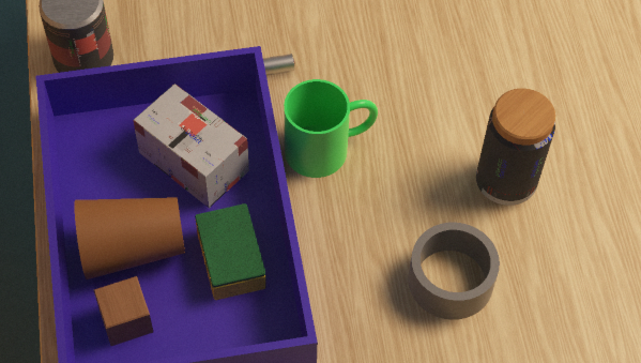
Looking through the camera, the mug near (x=320, y=115) is about 1.50 meters away.
The picture puts the can near (x=76, y=26) at a depth of 1.46 meters.
The direct distance between the surface at (x=31, y=205) and the cube near (x=123, y=311) works out to 0.94 meters.
